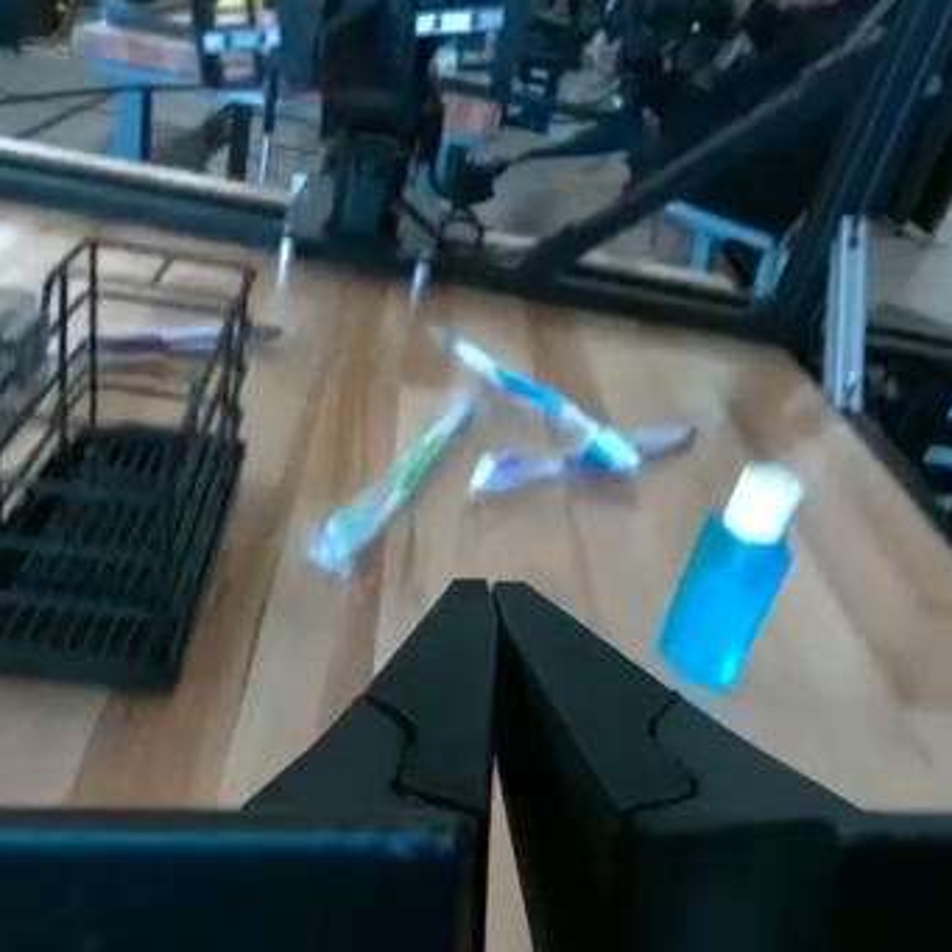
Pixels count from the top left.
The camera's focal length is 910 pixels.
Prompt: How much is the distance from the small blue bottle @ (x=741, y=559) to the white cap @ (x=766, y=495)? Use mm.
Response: 27mm

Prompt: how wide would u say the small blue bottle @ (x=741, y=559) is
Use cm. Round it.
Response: 3cm

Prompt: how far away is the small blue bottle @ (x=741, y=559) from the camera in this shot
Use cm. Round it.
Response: 33cm

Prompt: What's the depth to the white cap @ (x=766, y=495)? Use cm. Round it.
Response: 32cm

